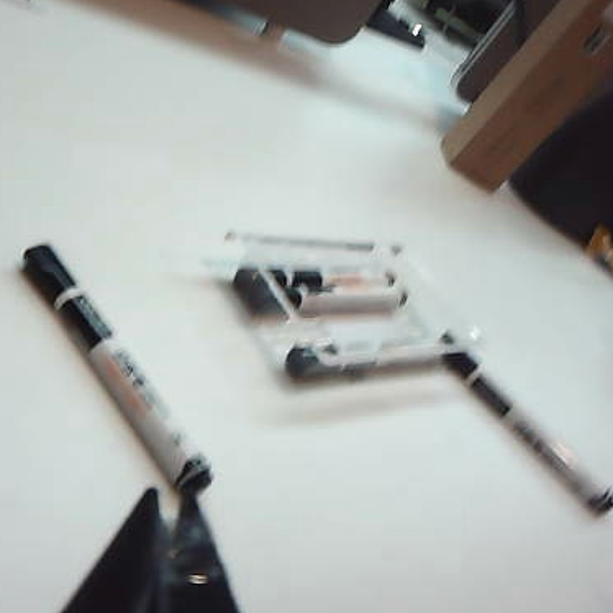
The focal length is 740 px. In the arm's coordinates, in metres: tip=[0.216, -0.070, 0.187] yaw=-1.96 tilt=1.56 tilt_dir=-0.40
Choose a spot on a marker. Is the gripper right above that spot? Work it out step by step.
Marker: at (182, 464)
Where the gripper would land: below the image
Offset right in the image ≈ 0.058 m
Offset up in the image ≈ 0.158 m
Image right, in the arm's axes = (cos(yaw), sin(yaw)) = (cos(-1.96), sin(-1.96)) = (-0.379, -0.925)
Image up, in the arm's axes = (-sin(yaw), cos(yaw)) = (0.925, -0.379)
Move = offset right * image right + offset up * image up = 0.058 * (-0.379, -0.925) + 0.158 * (0.925, -0.379) = (0.124, -0.114) m
New position = tip + move = (0.216, -0.070) + (0.124, -0.114) = (0.340, -0.184) m
Length of the move = sqrt(0.124^2 + (-0.114)^2) = 0.168 m
Lined up (within 0.02 m)? 0.168 >= 0.02, so no
